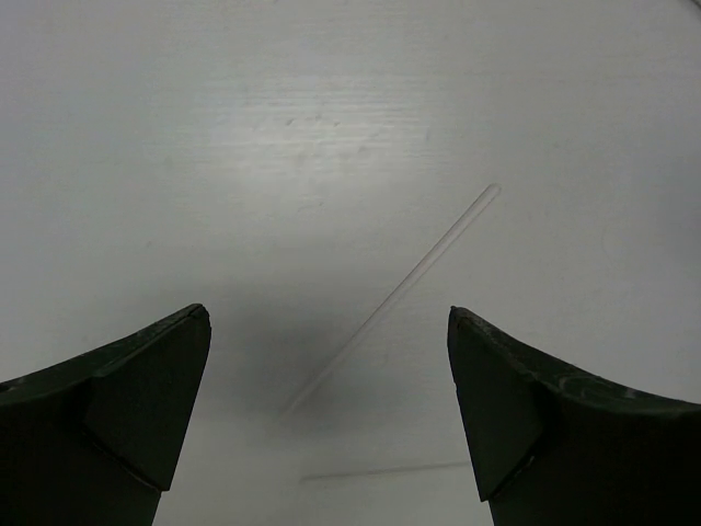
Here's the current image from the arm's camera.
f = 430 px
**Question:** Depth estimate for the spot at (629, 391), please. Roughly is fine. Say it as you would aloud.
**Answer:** eight centimetres

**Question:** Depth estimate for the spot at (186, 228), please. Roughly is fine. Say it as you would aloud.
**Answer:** twenty-seven centimetres

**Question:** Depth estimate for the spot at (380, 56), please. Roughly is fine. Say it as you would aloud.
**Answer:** twenty-seven centimetres

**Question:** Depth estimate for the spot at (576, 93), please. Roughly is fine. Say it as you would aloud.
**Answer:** twenty-nine centimetres

